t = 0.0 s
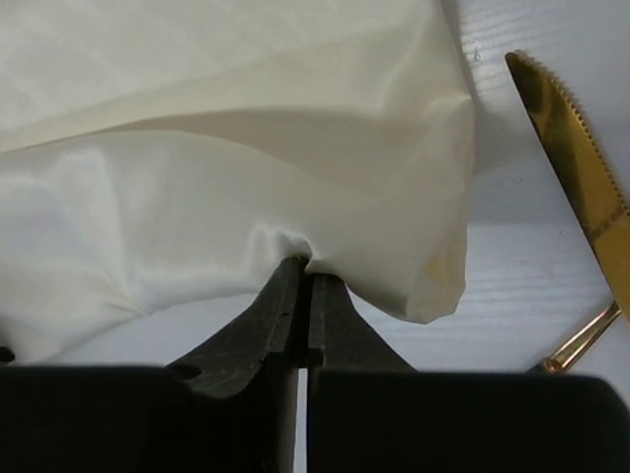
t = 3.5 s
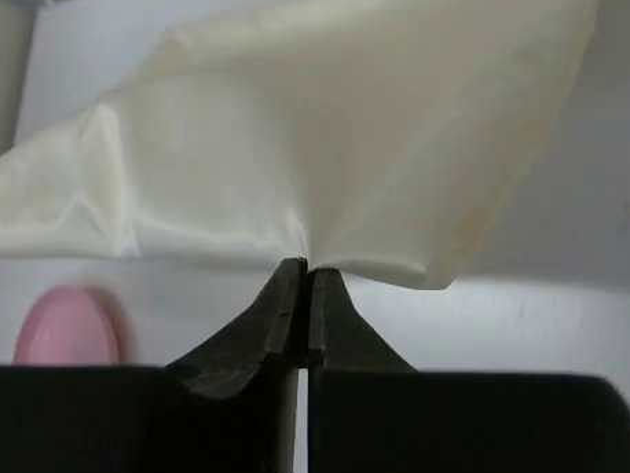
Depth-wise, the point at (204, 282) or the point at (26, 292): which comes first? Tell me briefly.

The point at (204, 282), it seems.

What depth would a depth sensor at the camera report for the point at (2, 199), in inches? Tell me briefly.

Somewhere near 13.7 in.

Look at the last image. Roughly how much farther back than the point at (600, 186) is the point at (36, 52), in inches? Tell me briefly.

19.3 in behind.

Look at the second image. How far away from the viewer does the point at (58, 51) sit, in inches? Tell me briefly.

About 31.8 in from the camera.

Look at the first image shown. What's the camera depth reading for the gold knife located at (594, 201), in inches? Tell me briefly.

It's 7.0 in away.

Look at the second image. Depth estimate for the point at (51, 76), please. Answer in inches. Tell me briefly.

Approximately 31.7 in.

